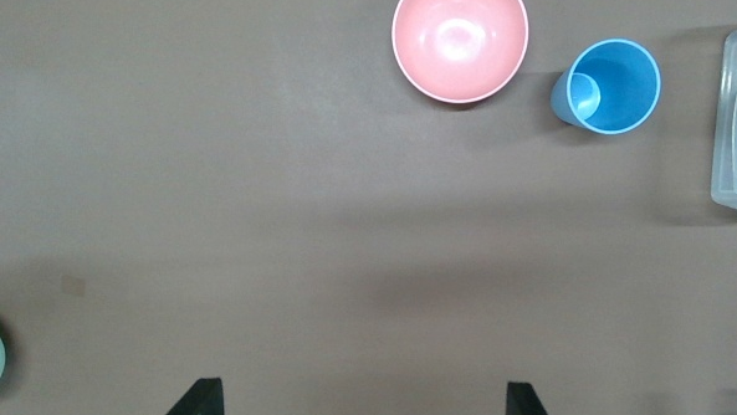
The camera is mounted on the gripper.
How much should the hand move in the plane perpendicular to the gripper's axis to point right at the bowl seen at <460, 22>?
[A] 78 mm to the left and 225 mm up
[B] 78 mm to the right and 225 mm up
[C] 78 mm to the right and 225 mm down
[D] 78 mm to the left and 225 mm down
B
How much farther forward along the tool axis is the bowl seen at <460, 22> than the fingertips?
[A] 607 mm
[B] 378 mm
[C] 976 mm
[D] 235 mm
B
